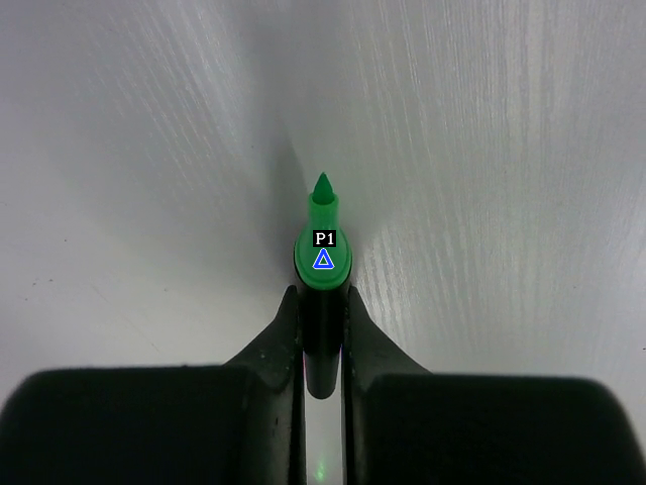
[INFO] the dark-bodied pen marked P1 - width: 1.5 cm
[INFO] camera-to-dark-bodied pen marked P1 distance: 11.1 cm
